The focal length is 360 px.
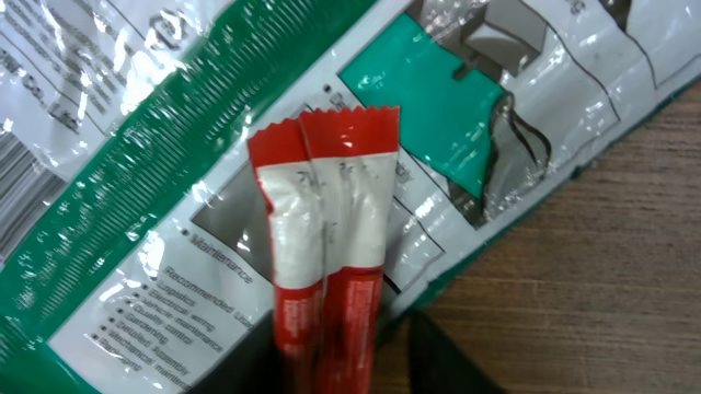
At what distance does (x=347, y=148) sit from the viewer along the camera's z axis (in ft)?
0.238

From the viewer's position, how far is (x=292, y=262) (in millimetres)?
71

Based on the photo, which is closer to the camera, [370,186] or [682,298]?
[370,186]

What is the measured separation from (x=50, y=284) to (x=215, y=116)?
0.063 m

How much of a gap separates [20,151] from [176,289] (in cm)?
4.9

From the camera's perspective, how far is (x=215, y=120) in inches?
3.17

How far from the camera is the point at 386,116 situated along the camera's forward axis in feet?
0.254

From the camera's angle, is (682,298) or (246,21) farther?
(682,298)

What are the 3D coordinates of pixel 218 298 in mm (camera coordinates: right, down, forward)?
(-32, 26, 89)

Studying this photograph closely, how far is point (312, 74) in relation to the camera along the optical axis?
7.9cm

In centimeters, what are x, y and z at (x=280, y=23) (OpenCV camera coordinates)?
(-1.4, -3.7, 7.6)

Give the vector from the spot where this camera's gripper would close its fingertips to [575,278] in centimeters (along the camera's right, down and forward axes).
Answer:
(6.5, -1.1, 0.5)

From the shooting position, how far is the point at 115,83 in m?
0.080

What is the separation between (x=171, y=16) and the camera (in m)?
0.077

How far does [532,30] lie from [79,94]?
10.3cm

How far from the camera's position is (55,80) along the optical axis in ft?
0.265

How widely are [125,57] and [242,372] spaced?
7.2cm

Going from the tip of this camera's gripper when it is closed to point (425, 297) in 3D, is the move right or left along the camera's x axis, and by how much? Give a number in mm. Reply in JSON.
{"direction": "right", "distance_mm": 20}

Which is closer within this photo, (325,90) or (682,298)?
(325,90)

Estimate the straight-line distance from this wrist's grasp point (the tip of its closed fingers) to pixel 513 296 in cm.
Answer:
4.9

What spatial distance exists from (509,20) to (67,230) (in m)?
0.115

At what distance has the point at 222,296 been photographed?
0.089 meters

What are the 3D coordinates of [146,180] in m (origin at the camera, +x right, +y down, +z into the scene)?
(-0.048, -0.004, 0.084)

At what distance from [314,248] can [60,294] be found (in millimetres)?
72
